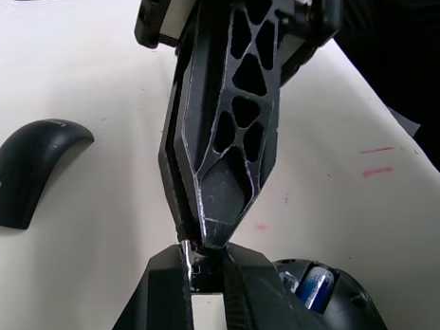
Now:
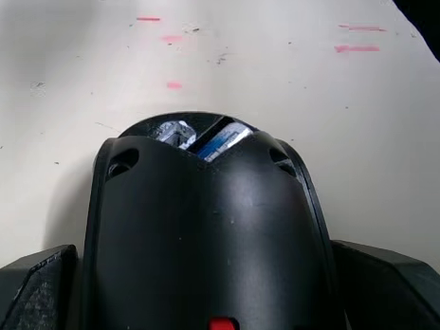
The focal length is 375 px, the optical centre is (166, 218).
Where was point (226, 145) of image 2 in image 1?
[320, 288]
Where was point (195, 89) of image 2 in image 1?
[276, 227]
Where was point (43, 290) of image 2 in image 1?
on the gripper
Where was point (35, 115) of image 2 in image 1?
hidden
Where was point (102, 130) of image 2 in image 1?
hidden
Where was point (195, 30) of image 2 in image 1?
hidden
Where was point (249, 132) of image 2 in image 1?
[330, 274]
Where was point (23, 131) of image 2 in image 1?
hidden
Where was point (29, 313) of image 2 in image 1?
on the gripper
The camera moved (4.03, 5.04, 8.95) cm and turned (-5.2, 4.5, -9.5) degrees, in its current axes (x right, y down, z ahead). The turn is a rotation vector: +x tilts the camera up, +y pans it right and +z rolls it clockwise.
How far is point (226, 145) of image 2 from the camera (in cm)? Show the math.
In image 1: (320, 288)
Lens distortion: small
Corrected for the turn = (320, 288) rotated by (5.2, -4.5, 9.5) degrees = (274, 273)
Disparity in y = 273 - 145 = 128 px
Pixels from centre = 273 - 218 = 55 px
Depth = (focal length × move down - pixels from centre × move ahead) / disparity = (375 × 5.04 - 55 × 8.95) / 128 = (1890 - 492.25) / 128 = 1397.75 / 128 = 10.9 cm
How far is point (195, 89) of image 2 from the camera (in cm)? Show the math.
In image 1: (276, 227)
Lens distortion: small
Corrected for the turn = (276, 227) rotated by (5.2, -4.5, 9.5) degrees = (245, 209)
Disparity in y = 209 - 89 = 120 px
Pixels from centre = 209 - 218 = -9 px
Depth = (focal length × move down - pixels from centre × move ahead) / disparity = (375 × 5.04 - (-9) × 8.95) / 120 = (1890 - (-80.55)) / 120 = 1970.55 / 120 = 16.4 cm
